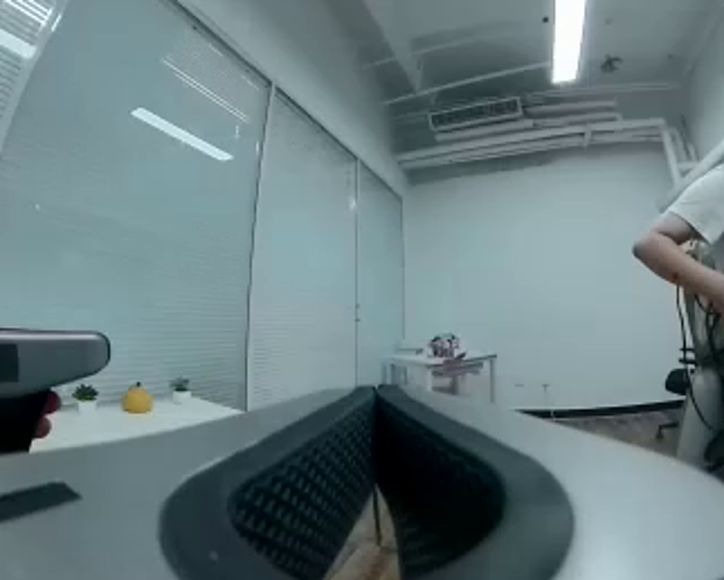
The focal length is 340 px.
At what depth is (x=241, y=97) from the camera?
1.463 meters

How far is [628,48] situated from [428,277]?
2.965 m

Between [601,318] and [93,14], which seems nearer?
[93,14]

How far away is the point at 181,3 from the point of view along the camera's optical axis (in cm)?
104.0

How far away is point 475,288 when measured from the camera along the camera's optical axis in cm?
330.3

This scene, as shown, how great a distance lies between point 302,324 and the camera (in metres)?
1.920

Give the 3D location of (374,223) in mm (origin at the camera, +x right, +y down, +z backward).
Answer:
(105, -569, -2887)

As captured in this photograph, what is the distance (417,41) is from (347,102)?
0.865 meters

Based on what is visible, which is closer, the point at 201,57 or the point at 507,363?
the point at 201,57

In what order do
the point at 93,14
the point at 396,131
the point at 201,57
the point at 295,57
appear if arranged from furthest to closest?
1. the point at 396,131
2. the point at 295,57
3. the point at 201,57
4. the point at 93,14

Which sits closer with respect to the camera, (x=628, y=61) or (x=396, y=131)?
(x=628, y=61)

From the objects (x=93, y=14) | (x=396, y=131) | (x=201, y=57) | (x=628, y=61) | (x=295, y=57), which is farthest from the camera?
(x=396, y=131)

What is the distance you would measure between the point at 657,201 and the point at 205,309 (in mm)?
3887

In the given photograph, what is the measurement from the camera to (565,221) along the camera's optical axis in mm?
2991

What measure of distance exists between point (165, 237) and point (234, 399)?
2.473 ft

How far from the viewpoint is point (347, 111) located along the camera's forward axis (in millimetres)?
2411

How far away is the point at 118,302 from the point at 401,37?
9.107ft

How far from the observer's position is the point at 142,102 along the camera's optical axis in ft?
3.337

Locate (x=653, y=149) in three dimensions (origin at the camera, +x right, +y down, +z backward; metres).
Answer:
(3.042, -1.338, -2.623)

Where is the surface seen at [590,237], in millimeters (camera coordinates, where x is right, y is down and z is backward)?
(2224, -446, -2886)

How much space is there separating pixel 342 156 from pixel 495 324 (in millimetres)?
2140

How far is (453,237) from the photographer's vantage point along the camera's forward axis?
3441 millimetres

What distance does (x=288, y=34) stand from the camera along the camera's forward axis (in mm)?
1714
